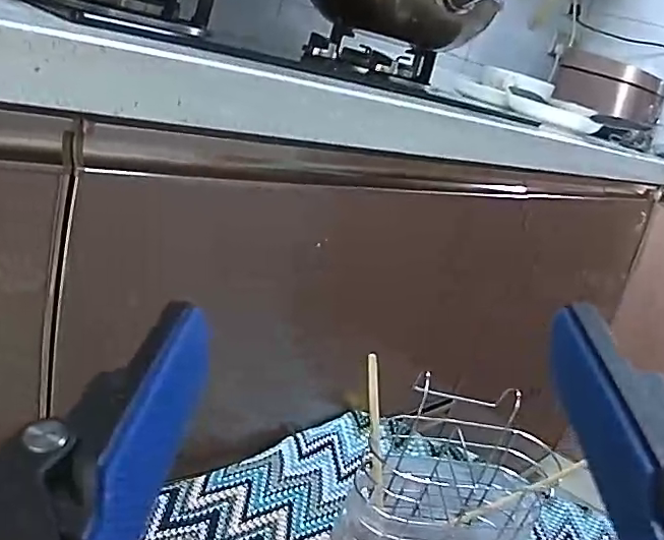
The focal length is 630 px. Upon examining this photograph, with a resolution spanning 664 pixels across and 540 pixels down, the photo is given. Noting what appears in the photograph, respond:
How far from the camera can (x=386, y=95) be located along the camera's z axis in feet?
1.753

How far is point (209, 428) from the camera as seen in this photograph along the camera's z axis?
549mm

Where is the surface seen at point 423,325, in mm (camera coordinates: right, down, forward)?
(103, 65, 712)

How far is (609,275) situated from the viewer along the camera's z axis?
1.118m

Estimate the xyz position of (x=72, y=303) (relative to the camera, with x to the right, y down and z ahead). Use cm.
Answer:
(-17.6, 2.8, 40.1)

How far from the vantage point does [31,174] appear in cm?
34.2

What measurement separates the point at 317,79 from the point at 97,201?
20.6 centimetres

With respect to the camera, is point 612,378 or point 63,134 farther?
point 63,134

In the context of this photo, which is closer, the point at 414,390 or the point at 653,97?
the point at 414,390

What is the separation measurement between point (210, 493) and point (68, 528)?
0.460 metres

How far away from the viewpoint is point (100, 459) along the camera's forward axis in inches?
3.20

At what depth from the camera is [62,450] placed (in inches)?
3.20

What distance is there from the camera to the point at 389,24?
820 millimetres

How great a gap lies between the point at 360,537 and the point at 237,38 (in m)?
0.862

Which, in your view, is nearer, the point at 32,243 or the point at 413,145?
the point at 32,243

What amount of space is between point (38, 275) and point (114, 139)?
10.2 centimetres

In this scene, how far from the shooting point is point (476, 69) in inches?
57.61

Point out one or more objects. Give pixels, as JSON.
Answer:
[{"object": "wire insert", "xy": [439, 508]}]
